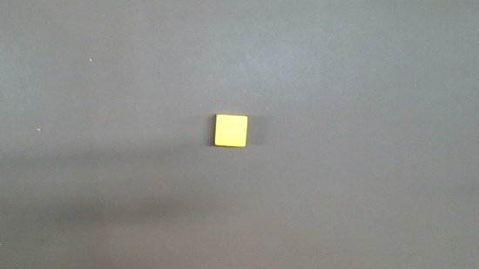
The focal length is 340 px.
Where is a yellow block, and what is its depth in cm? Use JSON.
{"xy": [231, 126], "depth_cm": 55.3}
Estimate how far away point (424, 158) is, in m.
0.60
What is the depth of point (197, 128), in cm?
59.2
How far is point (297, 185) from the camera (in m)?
0.61
